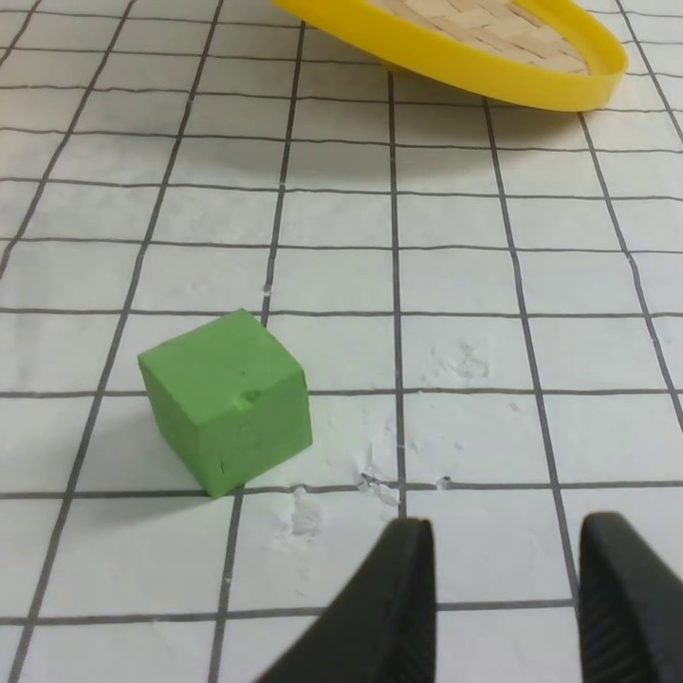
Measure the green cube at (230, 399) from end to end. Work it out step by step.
True span ≈ 4.6 cm
Endpoints: (196, 329), (266, 470)
Span in pixels = √((266 - 196)² + (470 - 329)²) = 157 px
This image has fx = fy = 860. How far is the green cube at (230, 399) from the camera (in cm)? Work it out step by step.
Depth = focal length × true span / span in pixels = 860 × 4.6 / 157 = 25.2 cm
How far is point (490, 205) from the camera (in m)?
0.370
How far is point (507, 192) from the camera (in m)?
0.378
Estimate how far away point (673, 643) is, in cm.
8.2
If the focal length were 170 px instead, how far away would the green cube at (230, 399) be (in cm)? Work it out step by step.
Depth = focal length × true span / span in pixels = 170 × 4.6 / 157 = 5.0 cm
